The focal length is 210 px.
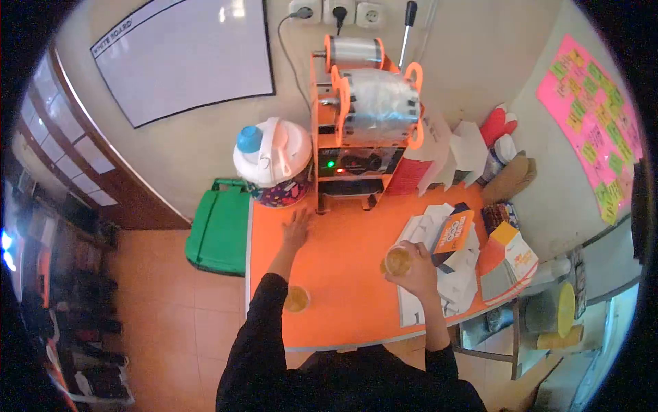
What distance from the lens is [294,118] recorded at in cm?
65.0

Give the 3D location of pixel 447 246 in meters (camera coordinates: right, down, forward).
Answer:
(0.384, 0.112, 0.582)

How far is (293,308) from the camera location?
1.774ft

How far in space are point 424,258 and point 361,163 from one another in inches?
10.39

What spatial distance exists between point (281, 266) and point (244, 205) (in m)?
0.556

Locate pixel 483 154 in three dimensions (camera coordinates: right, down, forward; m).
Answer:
(0.603, -0.217, 0.623)

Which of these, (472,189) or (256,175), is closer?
(256,175)

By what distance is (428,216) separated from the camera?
2.467 ft

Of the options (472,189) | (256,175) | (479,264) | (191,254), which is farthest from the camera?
(191,254)

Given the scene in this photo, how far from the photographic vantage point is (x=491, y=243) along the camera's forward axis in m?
0.600

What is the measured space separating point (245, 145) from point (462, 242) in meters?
0.719

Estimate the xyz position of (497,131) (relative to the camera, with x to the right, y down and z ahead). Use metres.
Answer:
(0.763, -0.354, 0.658)

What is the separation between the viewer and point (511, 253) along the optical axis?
507 mm

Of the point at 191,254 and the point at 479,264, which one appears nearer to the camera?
the point at 479,264

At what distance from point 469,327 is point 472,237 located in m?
1.043

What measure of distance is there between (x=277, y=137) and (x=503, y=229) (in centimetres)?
83.6

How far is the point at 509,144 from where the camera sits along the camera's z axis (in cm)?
63.1

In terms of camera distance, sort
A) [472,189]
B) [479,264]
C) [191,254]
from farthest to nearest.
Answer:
[191,254], [472,189], [479,264]

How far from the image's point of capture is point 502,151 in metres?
0.650

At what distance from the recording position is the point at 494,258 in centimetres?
57.7

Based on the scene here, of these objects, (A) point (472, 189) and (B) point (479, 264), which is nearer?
(B) point (479, 264)

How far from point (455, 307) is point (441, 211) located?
38.6 centimetres

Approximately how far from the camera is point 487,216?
732 millimetres
